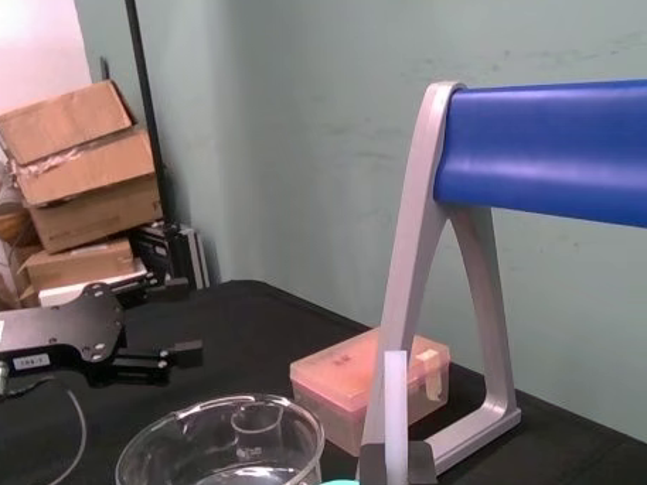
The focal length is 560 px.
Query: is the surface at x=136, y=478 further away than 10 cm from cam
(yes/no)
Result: yes
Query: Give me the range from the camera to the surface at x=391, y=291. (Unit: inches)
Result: 14.0 in
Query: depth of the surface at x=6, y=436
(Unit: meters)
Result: 0.510 m
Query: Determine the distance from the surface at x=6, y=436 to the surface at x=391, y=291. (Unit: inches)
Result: 15.3 in
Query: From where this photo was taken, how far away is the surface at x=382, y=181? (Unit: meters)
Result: 1.006 m
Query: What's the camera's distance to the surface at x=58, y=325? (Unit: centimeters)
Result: 39.5 cm
